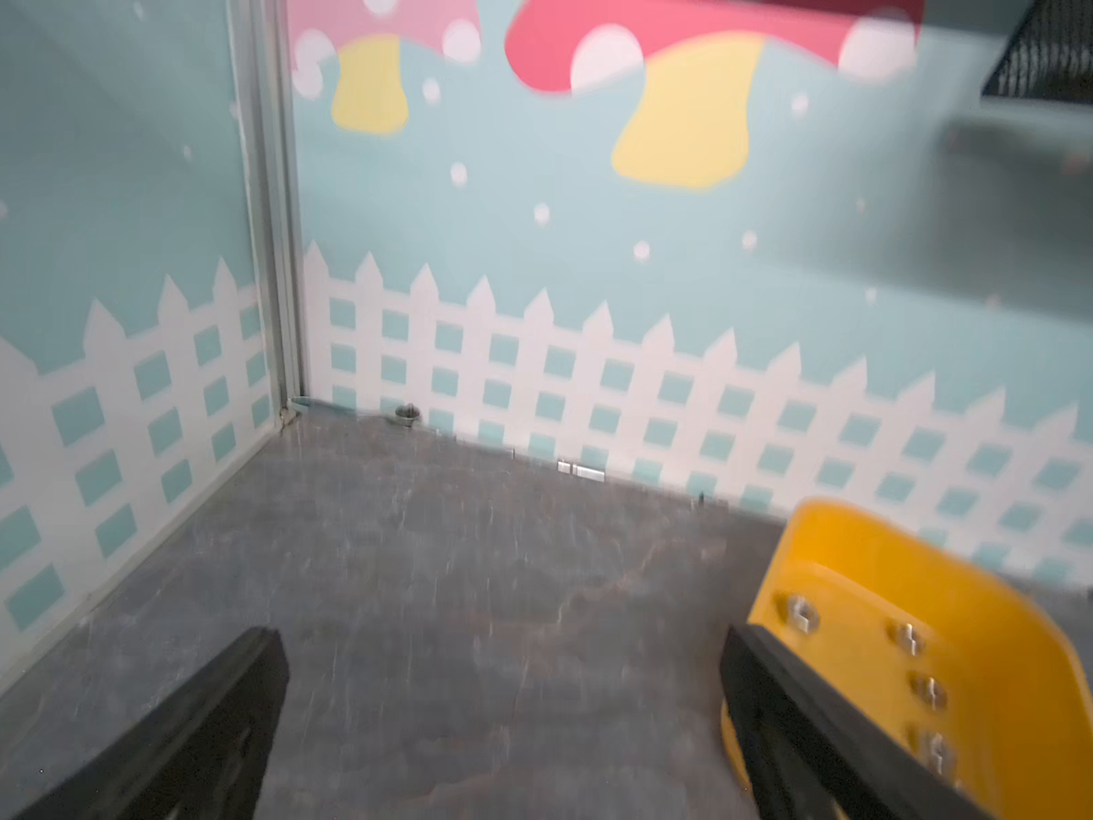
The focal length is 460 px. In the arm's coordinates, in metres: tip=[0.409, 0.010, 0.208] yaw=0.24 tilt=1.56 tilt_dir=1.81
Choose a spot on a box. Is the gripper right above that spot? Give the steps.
Box: at (998, 590)
Going straight down, the gripper lands: below the picture
Gap right in the picture ≈ 0.383 m
Gap up in the picture ≈ 0.171 m
Picture right, in the arm's axes = (cos(yaw), sin(yaw)) = (cos(0.24), sin(0.24)) = (0.971, 0.238)
Picture up, in the arm's axes = (-sin(yaw), cos(yaw)) = (-0.238, 0.971)
Move = gap right × picture right + gap up × picture up = 0.383 × (0.971, 0.238) + 0.171 × (-0.238, 0.971) = (0.331, 0.257) m
New position = tip + move = (0.409, 0.010) + (0.331, 0.257) = (0.740, 0.267) m
Distance to move = √(0.331² + 0.257²) = 0.419 m
Lined up (within 0.02 m)? 0.419 ≥ 0.02, so no
